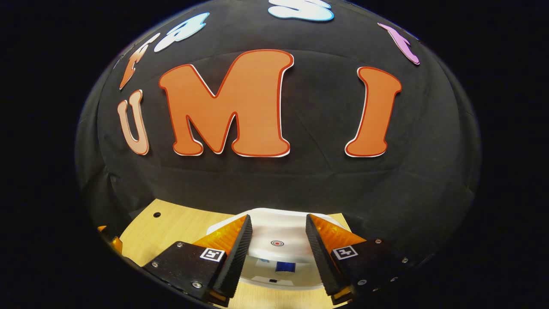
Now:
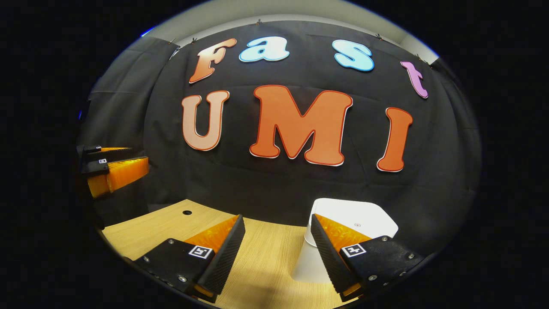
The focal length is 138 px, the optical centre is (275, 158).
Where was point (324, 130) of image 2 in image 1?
[251, 110]
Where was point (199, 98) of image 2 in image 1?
[125, 102]
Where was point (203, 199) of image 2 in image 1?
[167, 198]
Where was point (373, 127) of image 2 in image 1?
[336, 95]
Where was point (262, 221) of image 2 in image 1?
[223, 214]
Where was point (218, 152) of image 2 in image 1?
[153, 154]
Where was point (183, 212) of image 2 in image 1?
[154, 214]
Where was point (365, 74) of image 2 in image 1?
[319, 24]
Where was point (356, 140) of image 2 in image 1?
[306, 118]
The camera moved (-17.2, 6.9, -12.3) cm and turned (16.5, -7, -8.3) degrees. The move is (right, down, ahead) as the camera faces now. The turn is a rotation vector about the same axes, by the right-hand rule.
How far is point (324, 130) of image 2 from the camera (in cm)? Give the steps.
In image 1: (251, 110)
Lens distortion: too large to triangulate
Depth by eye ≈ 43.5 cm
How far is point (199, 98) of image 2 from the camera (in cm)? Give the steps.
In image 1: (125, 102)
Lens distortion: too large to triangulate
Depth by eye ≈ 49.7 cm
